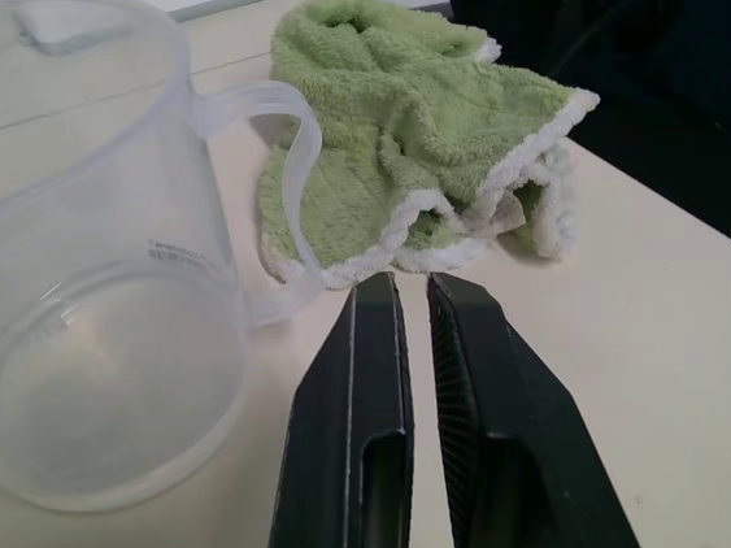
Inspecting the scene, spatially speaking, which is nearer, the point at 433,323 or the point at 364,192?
the point at 433,323

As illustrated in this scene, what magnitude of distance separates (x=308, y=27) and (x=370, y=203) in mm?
89

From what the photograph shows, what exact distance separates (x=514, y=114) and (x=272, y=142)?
0.399 feet

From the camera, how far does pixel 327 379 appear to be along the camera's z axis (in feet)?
0.221

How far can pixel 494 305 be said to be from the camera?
0.078 meters

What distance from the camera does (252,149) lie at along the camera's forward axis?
263mm

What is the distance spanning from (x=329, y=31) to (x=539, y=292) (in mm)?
150

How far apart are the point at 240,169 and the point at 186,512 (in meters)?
0.161

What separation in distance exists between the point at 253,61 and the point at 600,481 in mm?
349

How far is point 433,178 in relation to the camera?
211 millimetres

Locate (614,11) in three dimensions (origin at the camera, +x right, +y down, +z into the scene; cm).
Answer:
(38.3, -40.4, 78.1)

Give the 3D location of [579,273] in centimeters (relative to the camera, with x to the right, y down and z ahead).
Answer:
(8.9, 0.0, 21.6)

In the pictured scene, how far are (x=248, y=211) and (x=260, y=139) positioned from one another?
0.056 metres

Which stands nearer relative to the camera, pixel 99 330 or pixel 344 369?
pixel 344 369

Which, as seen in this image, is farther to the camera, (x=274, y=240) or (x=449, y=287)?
(x=274, y=240)

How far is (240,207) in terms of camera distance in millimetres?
234

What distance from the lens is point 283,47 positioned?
24.1 centimetres

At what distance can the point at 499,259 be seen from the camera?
0.219 meters

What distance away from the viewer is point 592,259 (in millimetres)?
220

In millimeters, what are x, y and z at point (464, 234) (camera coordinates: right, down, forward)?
(42, -17, 219)

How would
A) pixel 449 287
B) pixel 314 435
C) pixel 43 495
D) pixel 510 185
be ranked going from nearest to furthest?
pixel 314 435 → pixel 449 287 → pixel 43 495 → pixel 510 185

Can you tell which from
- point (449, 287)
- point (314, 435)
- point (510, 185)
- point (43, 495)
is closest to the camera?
point (314, 435)

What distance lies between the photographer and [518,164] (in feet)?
0.650
